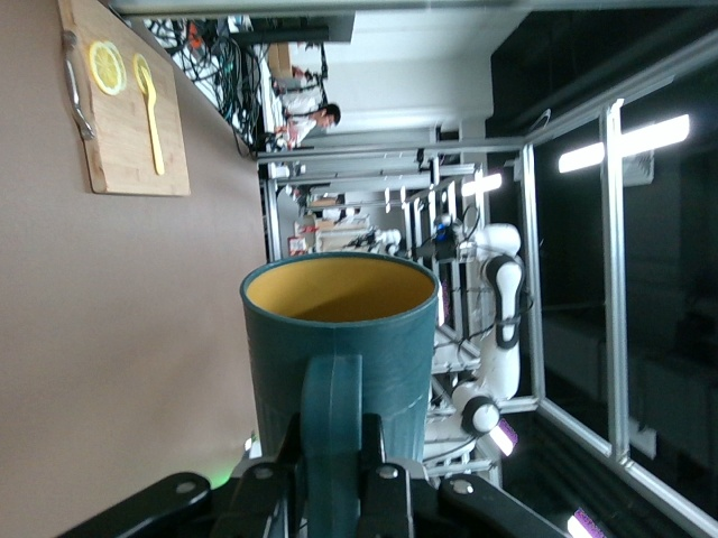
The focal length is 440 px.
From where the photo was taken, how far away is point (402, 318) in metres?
0.141

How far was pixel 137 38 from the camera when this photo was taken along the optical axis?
2.127 feet

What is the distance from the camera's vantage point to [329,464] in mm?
123

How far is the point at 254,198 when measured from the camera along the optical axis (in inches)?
66.83

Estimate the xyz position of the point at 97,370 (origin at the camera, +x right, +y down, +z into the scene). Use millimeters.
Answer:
(-303, 111, 492)

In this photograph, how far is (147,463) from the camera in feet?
1.948

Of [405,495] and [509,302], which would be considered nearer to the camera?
[405,495]

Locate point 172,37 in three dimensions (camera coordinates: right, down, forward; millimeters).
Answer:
(-369, -458, 835)

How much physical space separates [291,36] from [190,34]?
17.20 inches

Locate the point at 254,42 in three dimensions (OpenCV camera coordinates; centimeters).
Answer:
(-32.2, -68.9, 128.3)

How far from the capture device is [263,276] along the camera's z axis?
17.7 centimetres

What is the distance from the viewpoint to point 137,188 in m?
0.611

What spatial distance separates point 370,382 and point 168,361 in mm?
655

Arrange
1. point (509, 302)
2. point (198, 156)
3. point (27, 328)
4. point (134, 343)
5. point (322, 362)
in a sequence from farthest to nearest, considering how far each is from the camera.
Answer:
point (509, 302)
point (198, 156)
point (134, 343)
point (27, 328)
point (322, 362)

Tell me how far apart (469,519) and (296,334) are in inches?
2.74

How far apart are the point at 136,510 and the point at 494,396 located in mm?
1329

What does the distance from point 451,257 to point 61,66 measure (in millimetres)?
964

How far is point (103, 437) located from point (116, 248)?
0.765ft

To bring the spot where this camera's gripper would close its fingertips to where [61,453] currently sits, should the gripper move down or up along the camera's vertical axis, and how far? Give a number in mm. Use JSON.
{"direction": "down", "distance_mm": 112}

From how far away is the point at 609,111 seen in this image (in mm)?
1271

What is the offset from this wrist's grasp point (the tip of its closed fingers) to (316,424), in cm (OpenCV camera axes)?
(-0.2, -2.0, -4.3)

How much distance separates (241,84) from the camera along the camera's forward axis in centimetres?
142.5

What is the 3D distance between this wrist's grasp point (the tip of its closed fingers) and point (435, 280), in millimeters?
72

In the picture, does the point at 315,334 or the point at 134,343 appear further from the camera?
the point at 134,343

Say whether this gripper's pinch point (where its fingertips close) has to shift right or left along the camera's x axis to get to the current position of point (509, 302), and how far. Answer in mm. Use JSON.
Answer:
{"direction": "right", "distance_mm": 412}

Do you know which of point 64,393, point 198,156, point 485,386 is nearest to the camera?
point 64,393

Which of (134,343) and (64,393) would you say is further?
(134,343)
